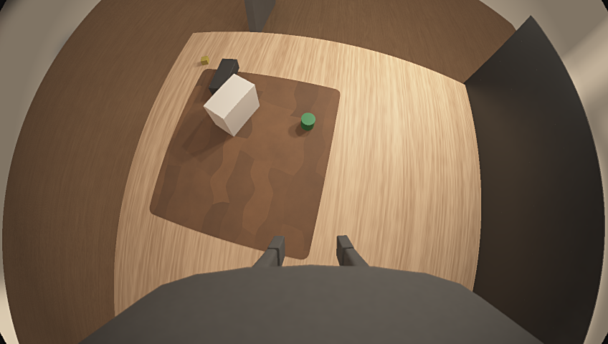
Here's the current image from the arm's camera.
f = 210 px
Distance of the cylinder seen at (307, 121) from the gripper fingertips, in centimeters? 34.3 centimeters.
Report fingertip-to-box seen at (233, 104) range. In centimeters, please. 33.5 centimeters.
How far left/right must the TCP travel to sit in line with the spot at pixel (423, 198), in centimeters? Right by 27.0 centimeters.
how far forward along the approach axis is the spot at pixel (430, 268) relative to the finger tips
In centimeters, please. 27.5 centimeters.
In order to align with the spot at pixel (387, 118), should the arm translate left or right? Right.
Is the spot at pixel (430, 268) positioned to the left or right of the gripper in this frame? Right.
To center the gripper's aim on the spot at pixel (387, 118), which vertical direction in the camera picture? Up.
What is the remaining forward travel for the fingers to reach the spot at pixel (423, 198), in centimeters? 31.5 centimeters.
